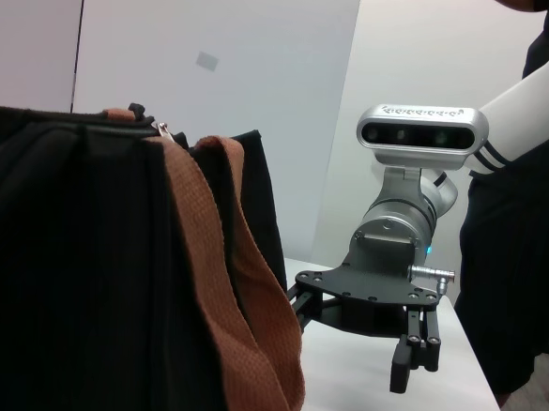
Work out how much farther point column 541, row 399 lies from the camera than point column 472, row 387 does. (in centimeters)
The gap is 148.3 cm.
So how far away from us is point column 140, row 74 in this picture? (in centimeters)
85.2 cm from the camera.
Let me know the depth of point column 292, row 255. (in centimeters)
Its depth is about 86.5 cm.
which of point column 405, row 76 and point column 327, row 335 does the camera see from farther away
Probably point column 405, row 76.
